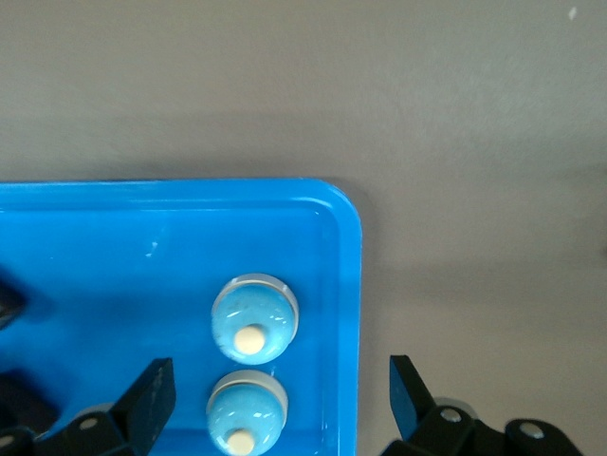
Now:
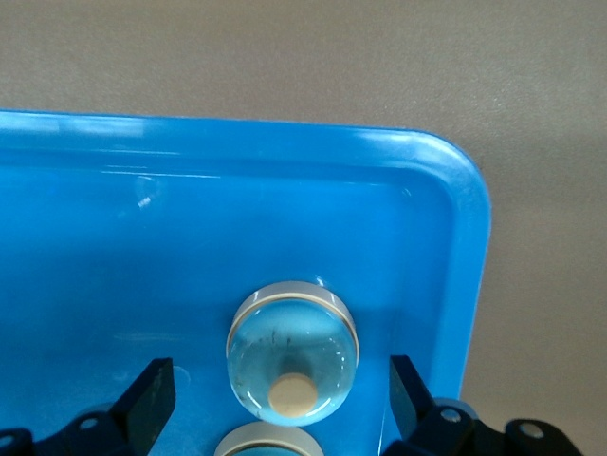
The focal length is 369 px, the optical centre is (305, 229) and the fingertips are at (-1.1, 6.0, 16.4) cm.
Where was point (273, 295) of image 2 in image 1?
[239, 282]
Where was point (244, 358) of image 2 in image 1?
[221, 320]
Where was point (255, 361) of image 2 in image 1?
[227, 321]
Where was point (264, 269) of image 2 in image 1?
[234, 266]
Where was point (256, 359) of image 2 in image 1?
[227, 320]
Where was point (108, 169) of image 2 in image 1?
[134, 209]
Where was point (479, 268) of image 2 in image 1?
[358, 259]
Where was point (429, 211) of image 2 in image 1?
[329, 225]
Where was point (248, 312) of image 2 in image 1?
[224, 292]
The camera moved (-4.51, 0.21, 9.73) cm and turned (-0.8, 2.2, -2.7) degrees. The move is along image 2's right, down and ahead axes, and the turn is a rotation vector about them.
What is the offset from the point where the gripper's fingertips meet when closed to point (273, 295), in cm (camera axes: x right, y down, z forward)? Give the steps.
Same point in image 1: (239, 282)
Lens distortion: small
Corrected for the turn = (239, 282) rotated by (0.8, -2.2, 2.7) degrees = (222, 274)
Shift in x = 222 - 273 = -51 px
Pixels from centre = 222 - 305 = -83 px
Depth = (focal length * move right - pixels from centre * move ahead) / shift = (369 * (-4.51) - (-83) * 9.73) / (-51) = (-1664.19 - (-807.59)) / (-51) = -856.6 / (-51) = 16.8 cm
Right of the camera = (x - centre x) * depth / focal length = (273 - 305) * 16.8 / 369 = -1.5 cm
Down from the camera = (y - centre y) * depth / focal length = (295 - 229) * 16.8 / 369 = 3.0 cm
Offset = (right, down, depth) - fingertips = (-1.5, 3.0, 16.8) - (-1.1, 6.0, 16.4) = (-0.4, -3.0, 0.4) cm
Would closing now pinch that exact spot? no
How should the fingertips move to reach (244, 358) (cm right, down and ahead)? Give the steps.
Same point in image 1: (221, 320)
Lens distortion: small
Corrected for the turn = (221, 320) rotated by (0.8, -2.2, 2.7) degrees = (202, 311)
Shift in y = 311 - 358 = -47 px
Pixels from centre = 311 - 229 = 82 px
Depth = (focal length * move down - pixels from centre * move ahead) / shift = (369 * 0.21 - 82 * 9.73) / (-47) = (77.49 - 797.86) / (-47) = -720.37 / (-47) = 15.3 cm
Right of the camera = (x - centre x) * depth / focal length = (244 - 305) * 15.3 / 369 = -2.5 cm
Down from the camera = (y - centre y) * depth / focal length = (358 - 229) * 15.3 / 369 = 5.3 cm
Offset = (right, down, depth) - fingertips = (-2.5, 5.3, 15.3) - (-1.1, 6.0, 16.4) = (-1.4, -0.7, -1.1) cm
Would closing now pinch that exact spot? yes
